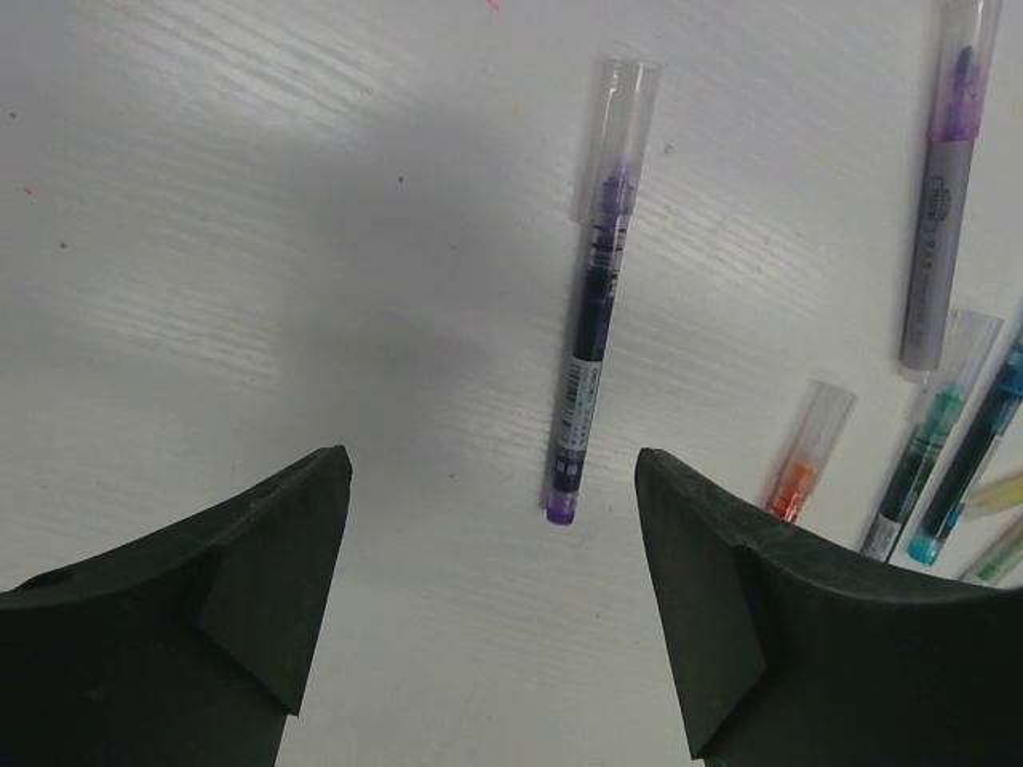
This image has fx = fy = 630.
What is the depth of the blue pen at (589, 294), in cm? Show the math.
Physical span: about 13.9 cm
Edge pixels: (547, 515), (635, 61)
Span in pixels = sqrt((635 - 547)^2 + (515 - 61)^2) = 462 px
Depth = focal length * physical span / span in pixels = 630 * 13.9 / 462 = 19.0 cm
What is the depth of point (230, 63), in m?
0.151
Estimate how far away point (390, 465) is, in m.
0.196
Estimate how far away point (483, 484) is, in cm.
20.5
